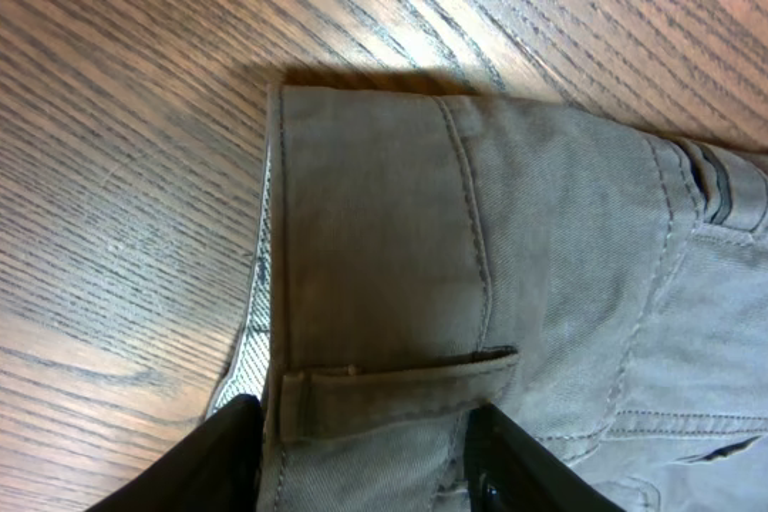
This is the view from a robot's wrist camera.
[request] How far should the hand move laterally to line up with the waistband at (x=380, y=272) (m)? Answer in JSON. Positive means left.
[reply] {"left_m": -0.003}
[request] Is the waistband at (x=380, y=272) higher or lower than the gripper's aim point in the wrist camera, and by what distance (m)? Answer in JSON. Count down as positive.
[reply] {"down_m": -0.032}
[request] What's the depth to the waistband at (x=380, y=272) (m)? Answer in JSON.
[reply] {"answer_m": 0.087}
